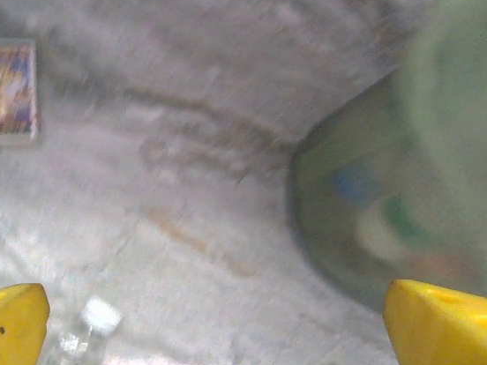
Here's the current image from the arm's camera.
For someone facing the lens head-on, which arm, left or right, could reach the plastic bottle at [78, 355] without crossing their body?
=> Right
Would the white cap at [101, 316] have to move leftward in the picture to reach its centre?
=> No
